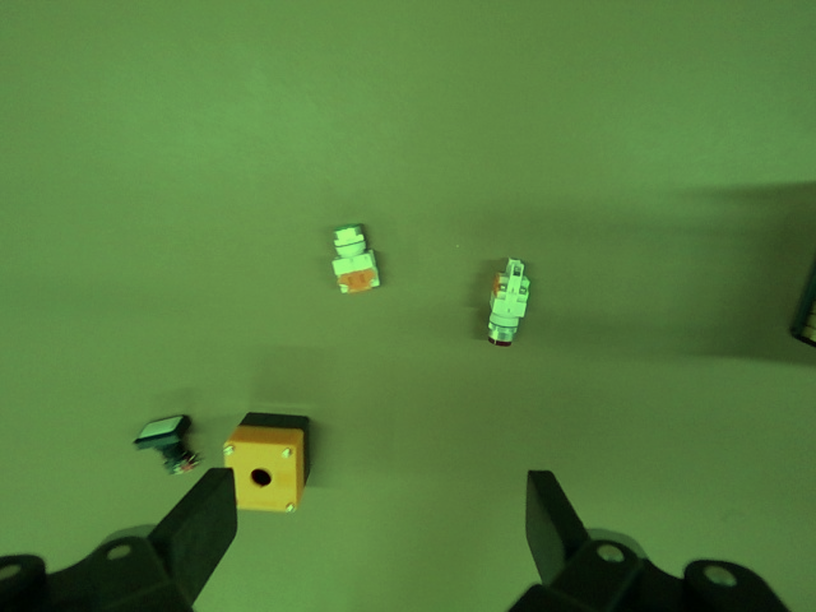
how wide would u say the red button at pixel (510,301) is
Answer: Around 0.036 metres.
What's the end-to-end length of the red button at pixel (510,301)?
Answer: Around 0.084 metres.
